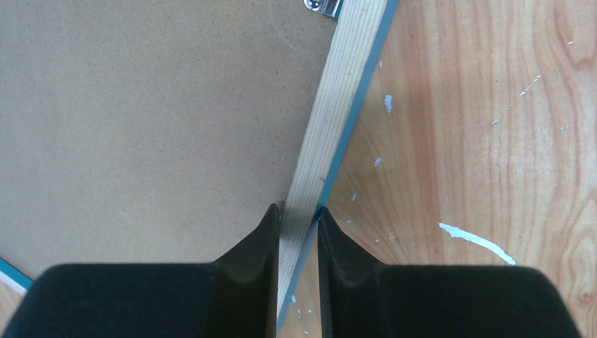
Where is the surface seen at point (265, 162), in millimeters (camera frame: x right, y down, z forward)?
(-18, -5, 148)

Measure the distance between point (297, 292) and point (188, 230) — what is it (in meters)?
0.075

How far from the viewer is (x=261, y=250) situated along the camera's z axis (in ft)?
0.295

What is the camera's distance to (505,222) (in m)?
0.122

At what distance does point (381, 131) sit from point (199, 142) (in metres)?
0.092

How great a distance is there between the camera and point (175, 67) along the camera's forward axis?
0.148 m

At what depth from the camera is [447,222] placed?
13.1cm

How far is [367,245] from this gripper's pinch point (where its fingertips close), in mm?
37

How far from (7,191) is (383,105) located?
12.18 inches

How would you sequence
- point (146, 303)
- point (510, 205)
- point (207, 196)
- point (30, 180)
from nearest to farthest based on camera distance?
1. point (146, 303)
2. point (510, 205)
3. point (207, 196)
4. point (30, 180)

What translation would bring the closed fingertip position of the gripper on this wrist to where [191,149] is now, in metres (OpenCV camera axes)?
(-0.059, -0.030, 0.012)

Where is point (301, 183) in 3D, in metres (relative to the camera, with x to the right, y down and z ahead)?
(-0.001, 0.005, 0.133)

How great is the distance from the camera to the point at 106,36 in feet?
0.516

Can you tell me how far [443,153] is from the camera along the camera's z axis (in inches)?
4.82

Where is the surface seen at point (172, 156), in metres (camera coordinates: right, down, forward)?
(-0.073, -0.009, 0.168)

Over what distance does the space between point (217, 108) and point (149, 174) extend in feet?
0.220

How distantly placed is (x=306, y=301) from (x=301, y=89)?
0.394ft

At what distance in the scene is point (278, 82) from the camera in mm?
131

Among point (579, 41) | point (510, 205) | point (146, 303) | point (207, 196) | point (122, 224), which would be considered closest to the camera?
point (146, 303)

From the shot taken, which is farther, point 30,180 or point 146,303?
point 30,180

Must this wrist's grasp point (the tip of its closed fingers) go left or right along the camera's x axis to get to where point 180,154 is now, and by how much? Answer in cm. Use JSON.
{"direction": "left", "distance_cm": 6.7}

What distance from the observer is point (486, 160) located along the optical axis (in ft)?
0.384

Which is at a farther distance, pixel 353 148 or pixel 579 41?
pixel 353 148

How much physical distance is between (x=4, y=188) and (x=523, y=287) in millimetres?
348

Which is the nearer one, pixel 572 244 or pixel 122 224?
pixel 572 244

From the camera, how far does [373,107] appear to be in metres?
0.127

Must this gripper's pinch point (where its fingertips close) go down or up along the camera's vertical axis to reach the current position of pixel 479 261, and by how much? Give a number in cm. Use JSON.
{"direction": "down", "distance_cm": 2.0}
